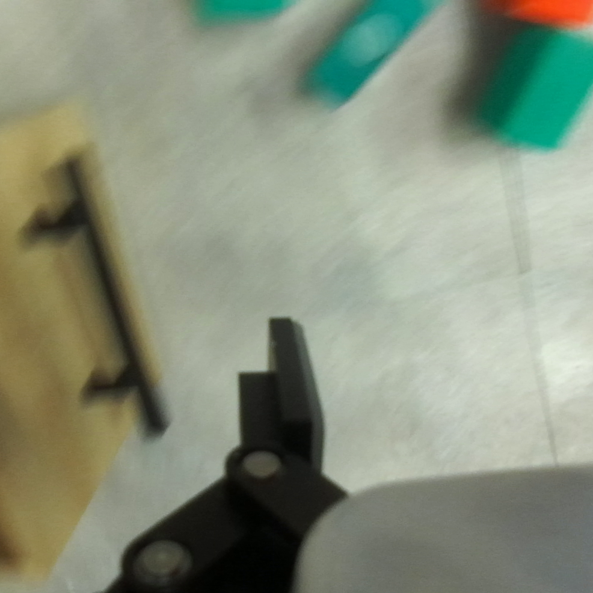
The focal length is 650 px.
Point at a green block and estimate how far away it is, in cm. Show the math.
Position in the image: (554, 64)
Edges: (503, 60), (582, 107)
Span in the image = sqrt((582 - 503)^2 + (107 - 60)^2) = 92 px
Physical span ≈ 3.5 cm
Depth = focal length * physical span / span in the image = 650 * 3.5 / 92 = 24.7 cm
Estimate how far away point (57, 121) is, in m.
0.289
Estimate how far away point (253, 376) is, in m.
0.138
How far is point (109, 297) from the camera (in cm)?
28.5
